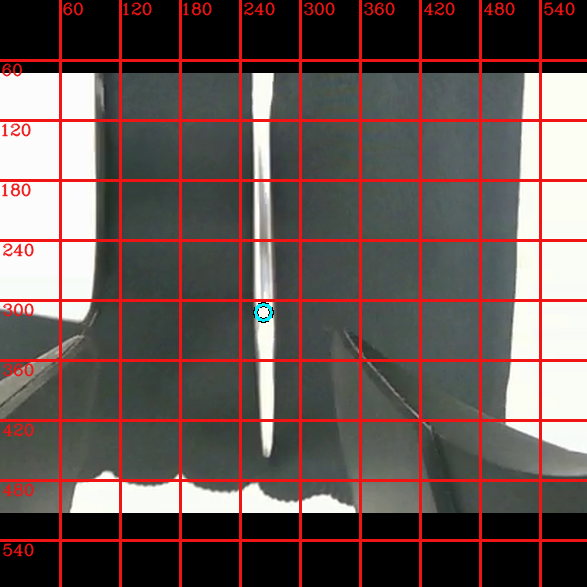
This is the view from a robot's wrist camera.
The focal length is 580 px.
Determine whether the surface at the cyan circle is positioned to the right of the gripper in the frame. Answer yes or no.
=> yes
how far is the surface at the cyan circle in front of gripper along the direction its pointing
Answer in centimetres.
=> 5 centimetres
